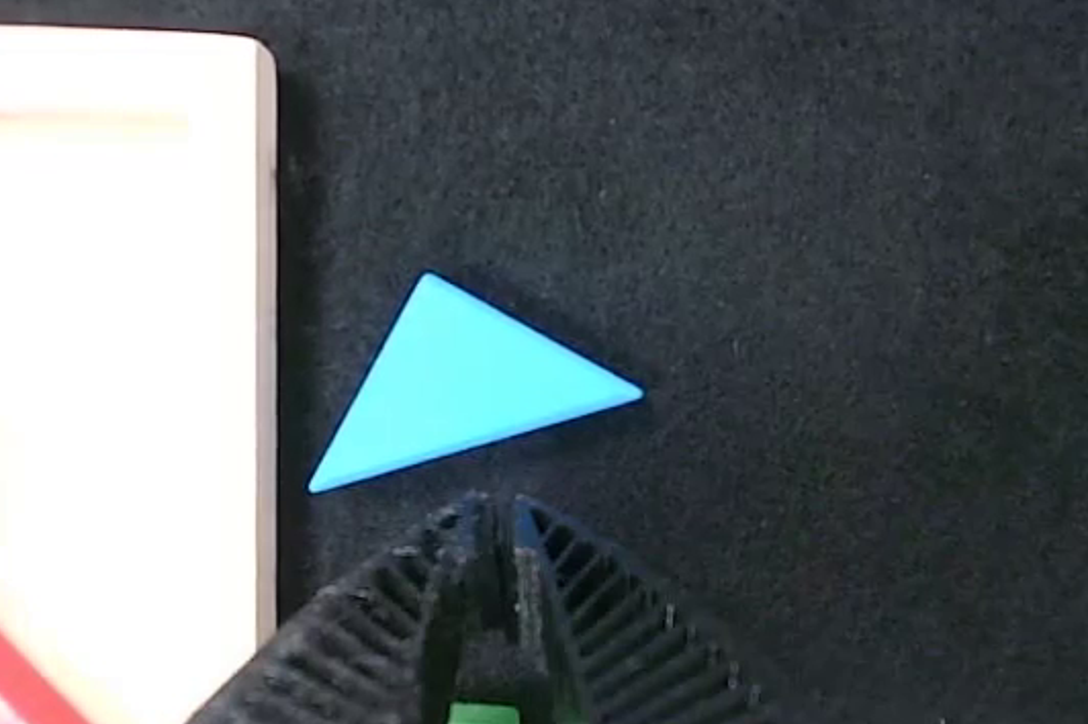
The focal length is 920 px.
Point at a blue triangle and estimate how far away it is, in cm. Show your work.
Location: (465, 375)
Edges: (427, 274), (477, 445)
Size in the image = sqrt((477 - 427)^2 + (445 - 274)^2) = 178 px
Physical size ≈ 2.4 cm
Depth = focal length * physical size / size in the image = 920 * 2.4 / 178 = 12.4 cm
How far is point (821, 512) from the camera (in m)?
0.136
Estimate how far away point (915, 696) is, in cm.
13.8
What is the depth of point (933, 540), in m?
0.137
